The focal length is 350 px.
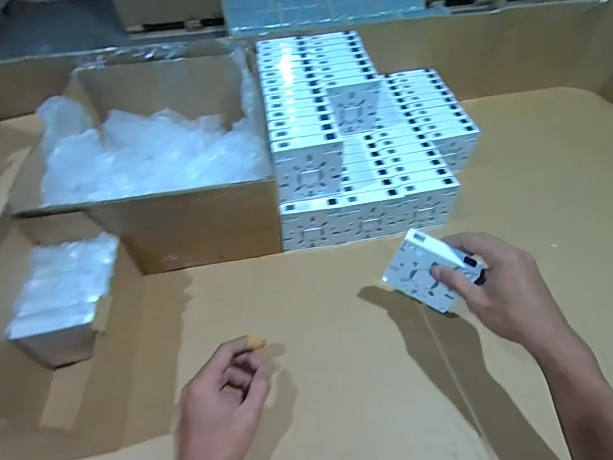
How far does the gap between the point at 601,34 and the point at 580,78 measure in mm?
85

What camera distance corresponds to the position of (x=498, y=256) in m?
0.338

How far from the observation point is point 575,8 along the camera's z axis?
698 mm

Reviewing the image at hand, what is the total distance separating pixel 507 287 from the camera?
32.1 centimetres

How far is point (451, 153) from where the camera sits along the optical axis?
1.967ft

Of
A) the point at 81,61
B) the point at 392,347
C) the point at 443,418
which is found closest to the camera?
the point at 443,418

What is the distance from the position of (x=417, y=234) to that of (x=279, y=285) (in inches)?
8.35

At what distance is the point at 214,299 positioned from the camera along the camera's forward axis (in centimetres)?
48.3

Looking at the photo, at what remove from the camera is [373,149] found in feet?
1.806

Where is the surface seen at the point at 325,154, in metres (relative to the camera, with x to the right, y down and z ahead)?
(0.024, -0.094, 0.431)

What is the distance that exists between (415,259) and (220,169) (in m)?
0.282

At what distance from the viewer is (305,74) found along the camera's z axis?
0.525m

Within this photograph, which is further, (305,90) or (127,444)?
(305,90)

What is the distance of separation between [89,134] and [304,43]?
0.363m

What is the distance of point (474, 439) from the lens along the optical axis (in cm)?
36.8

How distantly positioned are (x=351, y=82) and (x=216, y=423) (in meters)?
0.463

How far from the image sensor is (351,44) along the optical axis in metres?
0.580

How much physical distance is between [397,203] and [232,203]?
22.8 centimetres

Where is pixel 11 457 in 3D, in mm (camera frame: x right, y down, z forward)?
(-302, 233, 356)

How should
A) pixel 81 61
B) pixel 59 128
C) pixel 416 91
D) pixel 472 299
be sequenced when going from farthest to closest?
pixel 416 91
pixel 81 61
pixel 59 128
pixel 472 299

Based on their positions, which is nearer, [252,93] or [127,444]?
[127,444]

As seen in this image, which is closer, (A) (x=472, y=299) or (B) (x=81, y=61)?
(A) (x=472, y=299)

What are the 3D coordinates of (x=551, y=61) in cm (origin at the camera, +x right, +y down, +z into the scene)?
(53.7, -36.9, 76.2)
